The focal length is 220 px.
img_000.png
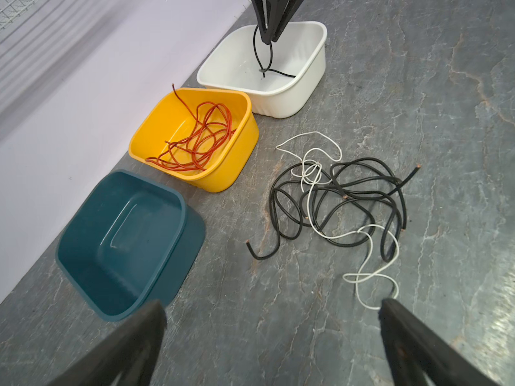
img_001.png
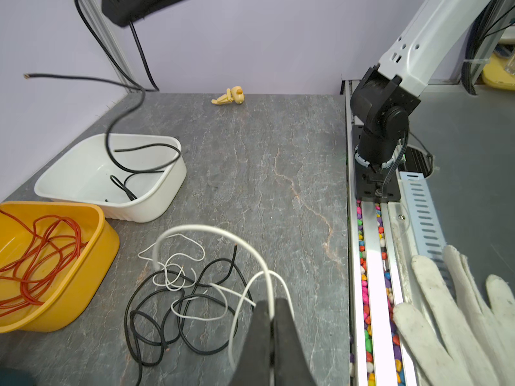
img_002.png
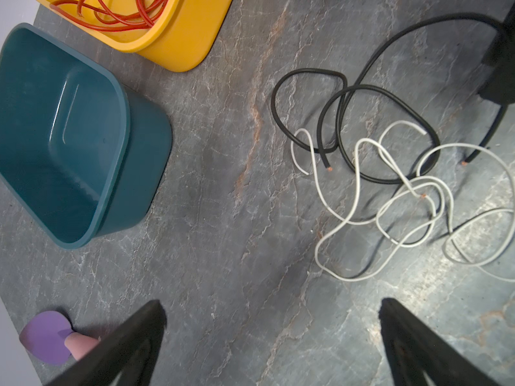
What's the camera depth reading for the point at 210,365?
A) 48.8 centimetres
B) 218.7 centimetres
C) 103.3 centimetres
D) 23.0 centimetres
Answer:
D) 23.0 centimetres
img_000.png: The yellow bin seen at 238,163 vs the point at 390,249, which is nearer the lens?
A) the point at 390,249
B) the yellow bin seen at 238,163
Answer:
A) the point at 390,249
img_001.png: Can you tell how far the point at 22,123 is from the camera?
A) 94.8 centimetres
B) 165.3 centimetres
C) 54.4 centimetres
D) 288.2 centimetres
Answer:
C) 54.4 centimetres
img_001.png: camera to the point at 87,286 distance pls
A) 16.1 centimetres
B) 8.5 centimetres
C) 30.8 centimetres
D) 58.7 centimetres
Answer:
C) 30.8 centimetres
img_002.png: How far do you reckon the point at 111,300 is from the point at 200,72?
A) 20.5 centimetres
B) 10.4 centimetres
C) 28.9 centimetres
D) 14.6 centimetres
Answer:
C) 28.9 centimetres
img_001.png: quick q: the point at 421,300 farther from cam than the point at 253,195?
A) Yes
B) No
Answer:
B) No
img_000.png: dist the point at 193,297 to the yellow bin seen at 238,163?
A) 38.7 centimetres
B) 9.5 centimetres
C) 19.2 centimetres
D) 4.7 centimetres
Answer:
C) 19.2 centimetres
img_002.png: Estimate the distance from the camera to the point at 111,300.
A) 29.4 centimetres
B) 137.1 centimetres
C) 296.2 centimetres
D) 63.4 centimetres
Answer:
A) 29.4 centimetres
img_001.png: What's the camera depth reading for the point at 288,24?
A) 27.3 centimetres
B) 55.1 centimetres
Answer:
B) 55.1 centimetres
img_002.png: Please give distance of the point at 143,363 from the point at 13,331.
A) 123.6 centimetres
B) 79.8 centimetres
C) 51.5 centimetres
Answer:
C) 51.5 centimetres
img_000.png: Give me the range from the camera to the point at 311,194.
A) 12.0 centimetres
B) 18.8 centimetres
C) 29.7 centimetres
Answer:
C) 29.7 centimetres
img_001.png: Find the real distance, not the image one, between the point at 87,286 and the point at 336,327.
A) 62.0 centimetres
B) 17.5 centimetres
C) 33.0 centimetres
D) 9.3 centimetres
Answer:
C) 33.0 centimetres
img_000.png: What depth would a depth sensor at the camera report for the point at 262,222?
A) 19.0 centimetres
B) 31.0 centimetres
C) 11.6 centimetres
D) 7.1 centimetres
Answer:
B) 31.0 centimetres
